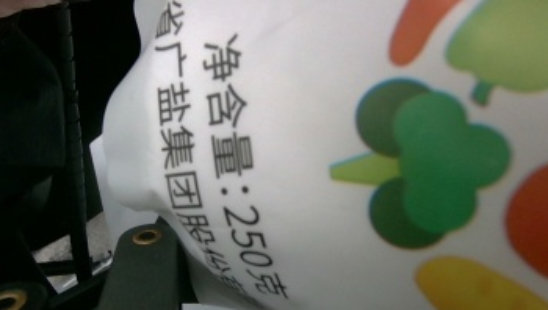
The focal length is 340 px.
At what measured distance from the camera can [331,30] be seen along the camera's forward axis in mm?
55

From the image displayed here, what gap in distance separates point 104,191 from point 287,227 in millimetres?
277

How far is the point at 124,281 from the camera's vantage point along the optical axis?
0.069m

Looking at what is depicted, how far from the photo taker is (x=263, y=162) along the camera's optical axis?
0.202 ft

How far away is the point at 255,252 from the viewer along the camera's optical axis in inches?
2.73

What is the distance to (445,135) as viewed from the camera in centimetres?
5.0

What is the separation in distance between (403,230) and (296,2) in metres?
0.041

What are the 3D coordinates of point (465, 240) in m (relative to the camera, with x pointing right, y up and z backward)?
(0.028, -0.013, -0.052)

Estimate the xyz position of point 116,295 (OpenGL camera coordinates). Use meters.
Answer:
(-0.031, -0.028, -0.065)

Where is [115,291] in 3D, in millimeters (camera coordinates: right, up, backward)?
(-32, -28, -66)

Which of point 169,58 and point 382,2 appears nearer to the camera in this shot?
point 382,2

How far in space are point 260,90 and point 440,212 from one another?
0.035 metres

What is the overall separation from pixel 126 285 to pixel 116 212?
8.72 inches

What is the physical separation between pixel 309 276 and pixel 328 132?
0.094ft

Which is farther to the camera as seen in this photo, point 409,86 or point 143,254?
point 143,254

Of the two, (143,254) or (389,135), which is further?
(143,254)

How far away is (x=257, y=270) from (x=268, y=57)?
4.3cm

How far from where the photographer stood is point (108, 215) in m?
0.269

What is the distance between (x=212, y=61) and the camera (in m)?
0.066

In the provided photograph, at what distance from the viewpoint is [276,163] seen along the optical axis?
60mm

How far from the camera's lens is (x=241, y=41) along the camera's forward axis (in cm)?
6.3
